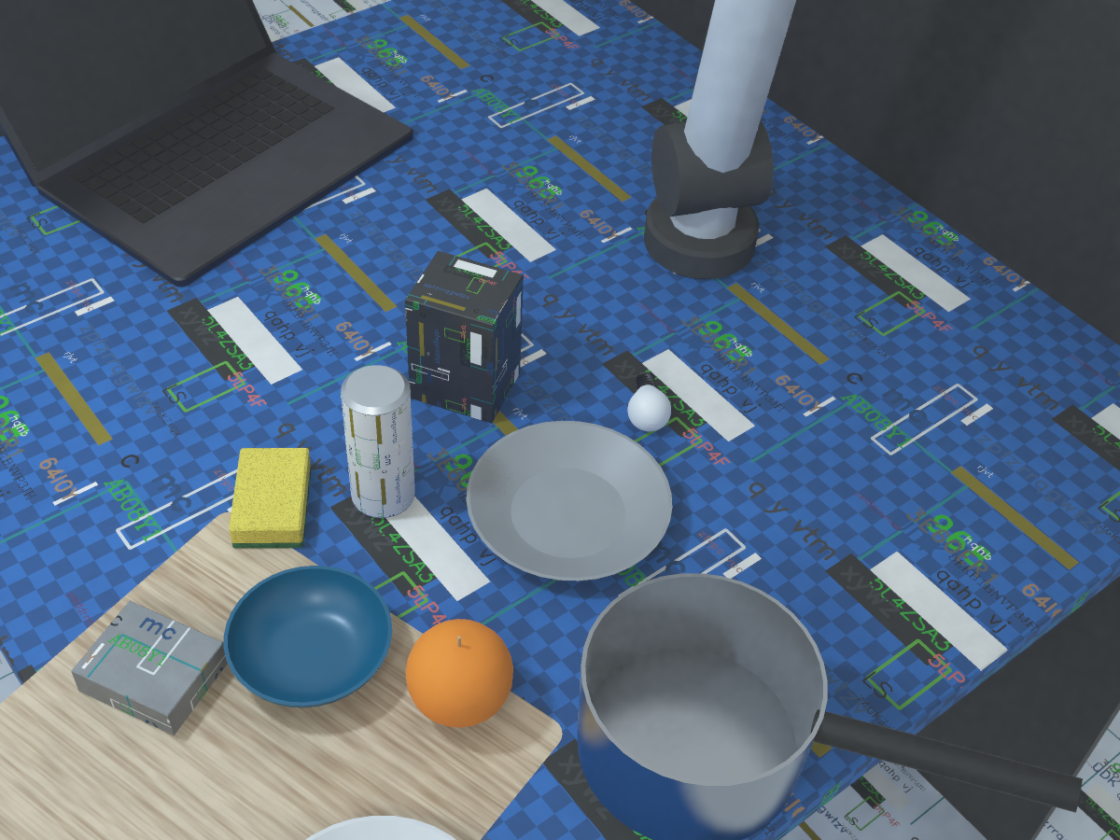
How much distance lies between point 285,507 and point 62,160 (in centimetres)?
53.3

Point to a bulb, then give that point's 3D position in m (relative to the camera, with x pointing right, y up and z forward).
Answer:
(649,405), at (0.077, 0.013, 1.214)

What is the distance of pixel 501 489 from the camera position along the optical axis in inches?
46.32

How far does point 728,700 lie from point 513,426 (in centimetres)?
32.3

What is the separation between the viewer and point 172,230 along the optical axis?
1.38m

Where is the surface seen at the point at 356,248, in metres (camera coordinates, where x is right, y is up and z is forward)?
(-0.202, 0.170, 1.389)

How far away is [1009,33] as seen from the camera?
4.230 ft

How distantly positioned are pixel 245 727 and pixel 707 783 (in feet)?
1.14

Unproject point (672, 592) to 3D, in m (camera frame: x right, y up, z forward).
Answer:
(0.083, -0.127, 1.029)

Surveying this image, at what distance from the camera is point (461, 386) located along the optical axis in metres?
1.22

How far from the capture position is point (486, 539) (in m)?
1.12

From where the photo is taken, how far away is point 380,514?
115.3 centimetres

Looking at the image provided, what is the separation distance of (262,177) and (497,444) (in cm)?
44.5

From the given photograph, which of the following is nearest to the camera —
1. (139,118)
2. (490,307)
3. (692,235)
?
(490,307)

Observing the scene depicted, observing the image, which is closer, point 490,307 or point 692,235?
point 490,307

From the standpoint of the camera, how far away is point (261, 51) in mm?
1580

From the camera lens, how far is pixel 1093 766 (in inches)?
77.76

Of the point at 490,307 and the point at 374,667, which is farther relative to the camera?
the point at 490,307

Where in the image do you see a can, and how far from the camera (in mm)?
(379, 440), 1086 mm
